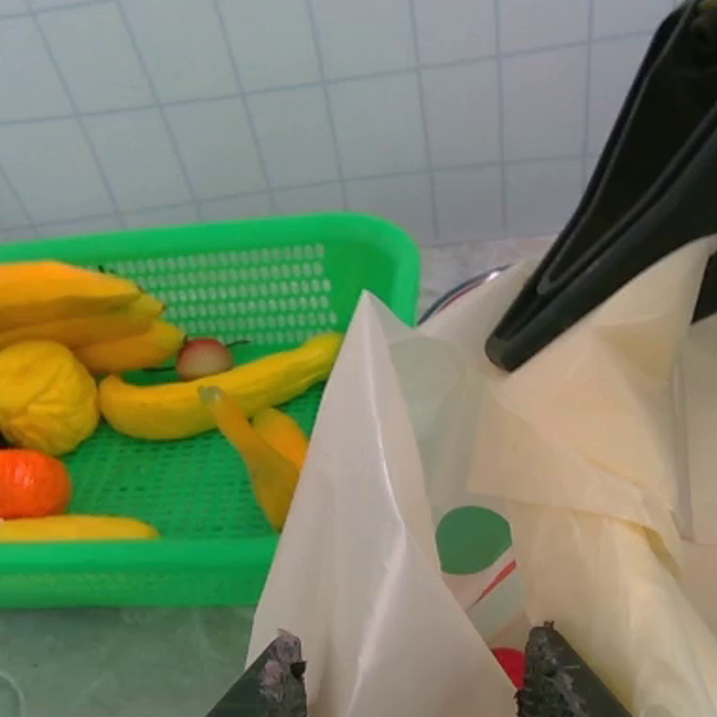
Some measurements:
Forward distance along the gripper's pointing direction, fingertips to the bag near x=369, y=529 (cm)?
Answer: 1.6 cm.
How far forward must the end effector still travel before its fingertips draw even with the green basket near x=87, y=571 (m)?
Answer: 0.176 m.
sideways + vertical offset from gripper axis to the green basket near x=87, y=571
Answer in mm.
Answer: Left 136 mm; down 127 mm.
